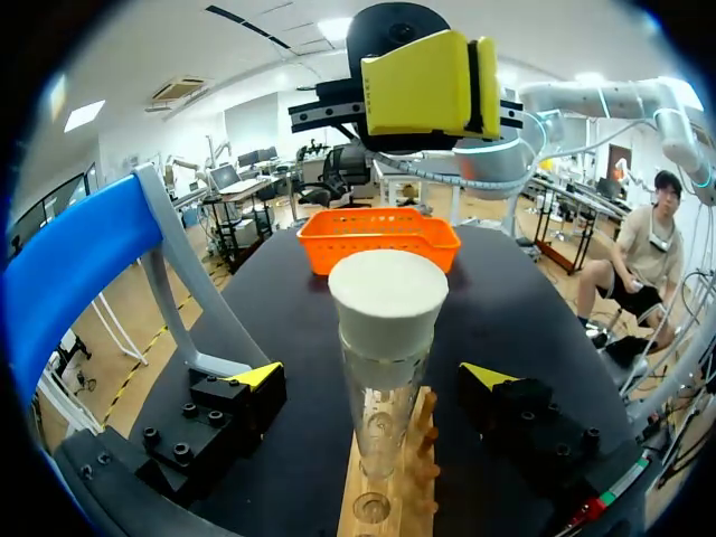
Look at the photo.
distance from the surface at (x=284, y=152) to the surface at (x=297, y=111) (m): 5.65
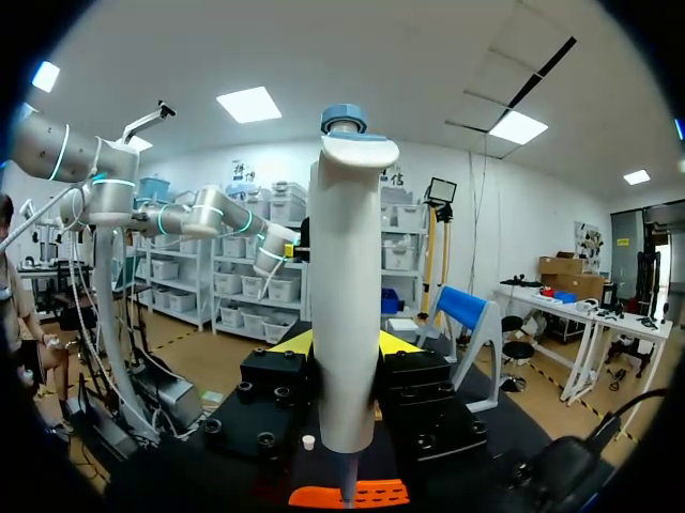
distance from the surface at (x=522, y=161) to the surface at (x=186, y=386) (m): 4.49
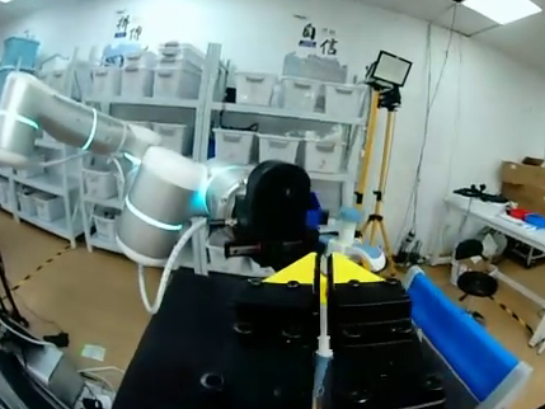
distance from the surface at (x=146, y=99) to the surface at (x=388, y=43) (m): 2.25
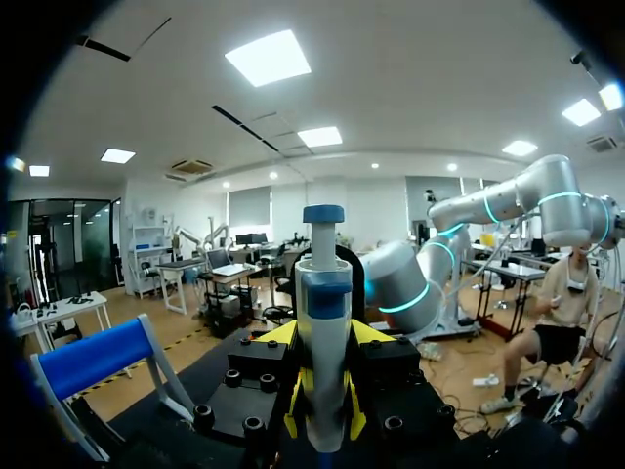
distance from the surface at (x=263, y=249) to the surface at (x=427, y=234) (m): 4.18
